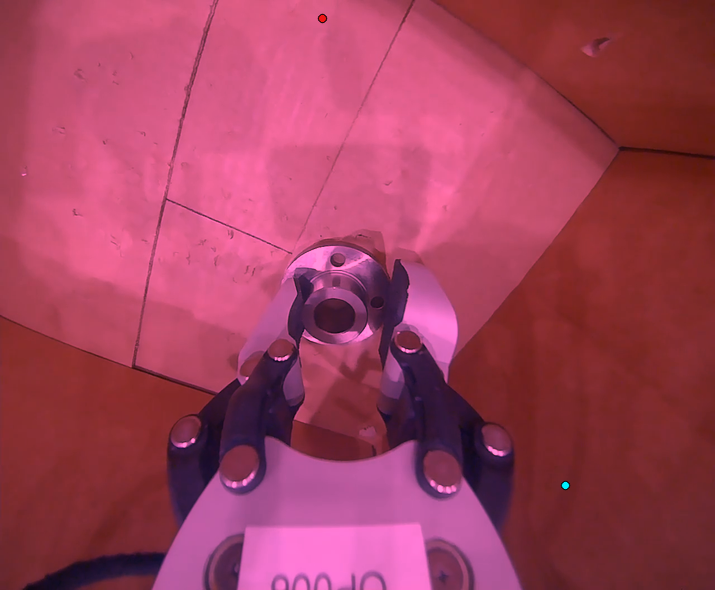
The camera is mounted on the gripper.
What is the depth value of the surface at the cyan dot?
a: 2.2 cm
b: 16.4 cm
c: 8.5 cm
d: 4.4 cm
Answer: c
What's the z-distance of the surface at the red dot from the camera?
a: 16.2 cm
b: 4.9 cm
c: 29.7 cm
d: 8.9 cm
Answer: d
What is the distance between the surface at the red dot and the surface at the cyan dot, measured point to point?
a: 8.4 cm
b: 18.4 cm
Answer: b
